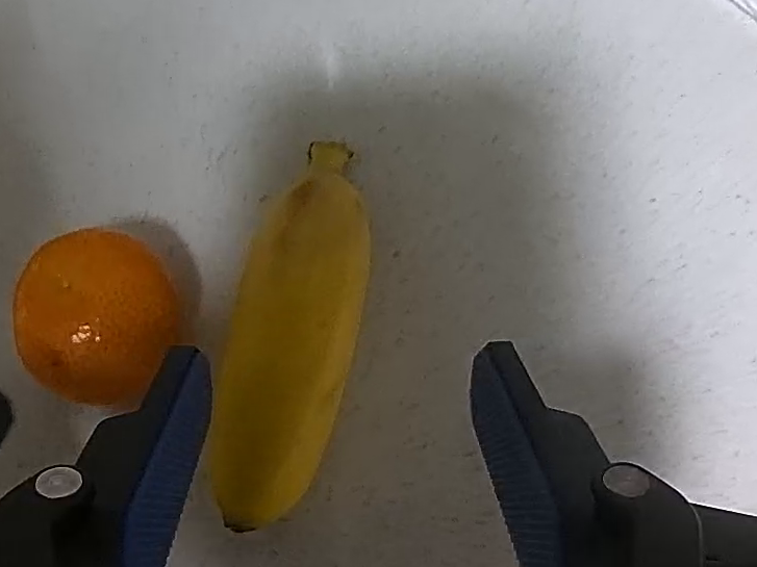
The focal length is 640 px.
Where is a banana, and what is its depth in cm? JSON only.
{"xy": [292, 339], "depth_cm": 14.2}
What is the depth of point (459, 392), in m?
0.151
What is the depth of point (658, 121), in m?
0.181
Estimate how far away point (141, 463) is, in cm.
8.1
